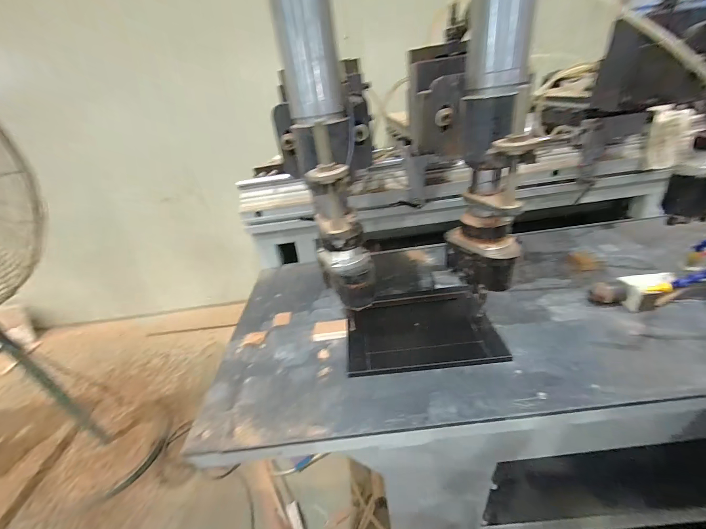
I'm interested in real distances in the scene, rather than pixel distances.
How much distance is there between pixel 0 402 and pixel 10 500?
739 millimetres

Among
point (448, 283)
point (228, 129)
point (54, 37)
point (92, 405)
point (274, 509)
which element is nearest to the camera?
point (448, 283)

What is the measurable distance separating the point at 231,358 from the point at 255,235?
14.57 inches

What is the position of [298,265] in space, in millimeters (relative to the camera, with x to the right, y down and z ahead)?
(-168, 4, 925)

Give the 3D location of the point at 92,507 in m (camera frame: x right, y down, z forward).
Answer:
(-0.928, 0.864, 1.064)

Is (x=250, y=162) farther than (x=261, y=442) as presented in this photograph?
Yes

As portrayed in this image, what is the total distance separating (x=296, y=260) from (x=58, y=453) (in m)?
1.425

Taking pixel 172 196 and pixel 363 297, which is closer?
pixel 363 297

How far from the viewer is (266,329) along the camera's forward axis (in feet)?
2.209

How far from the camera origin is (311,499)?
1.005 m

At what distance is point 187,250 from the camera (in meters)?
2.137

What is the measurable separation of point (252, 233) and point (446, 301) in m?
0.552

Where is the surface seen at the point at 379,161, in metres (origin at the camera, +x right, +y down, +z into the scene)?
(0.070, -0.269, 0.782)

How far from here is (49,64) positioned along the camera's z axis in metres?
1.164

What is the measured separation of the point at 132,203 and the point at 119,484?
148.2cm

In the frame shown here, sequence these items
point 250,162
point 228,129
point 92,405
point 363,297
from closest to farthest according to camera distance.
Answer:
point 363,297 < point 92,405 < point 228,129 < point 250,162

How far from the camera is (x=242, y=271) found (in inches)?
92.08

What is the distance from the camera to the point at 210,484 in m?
1.112

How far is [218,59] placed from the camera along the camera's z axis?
167.6 centimetres

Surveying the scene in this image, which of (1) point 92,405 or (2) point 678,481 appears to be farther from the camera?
(1) point 92,405

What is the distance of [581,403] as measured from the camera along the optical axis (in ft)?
1.445

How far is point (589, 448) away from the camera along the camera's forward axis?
0.568 metres

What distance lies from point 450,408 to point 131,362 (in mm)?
1899
